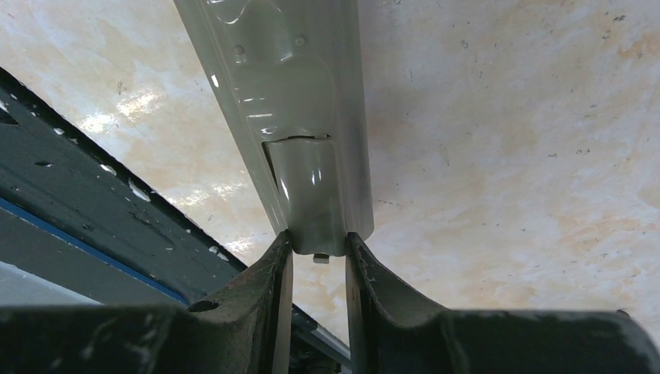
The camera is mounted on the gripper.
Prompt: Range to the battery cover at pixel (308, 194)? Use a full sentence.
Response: Measured from the camera, the battery cover at pixel (308, 194) is 12.9 centimetres away.

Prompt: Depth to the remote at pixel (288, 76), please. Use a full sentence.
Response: From where the picture was taken, the remote at pixel (288, 76) is about 10.1 centimetres away.

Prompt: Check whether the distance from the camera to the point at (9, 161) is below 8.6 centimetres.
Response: No

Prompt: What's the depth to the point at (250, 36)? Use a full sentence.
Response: The distance between the lens and the point at (250, 36) is 9.3 centimetres.

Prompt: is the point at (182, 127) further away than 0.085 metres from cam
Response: Yes

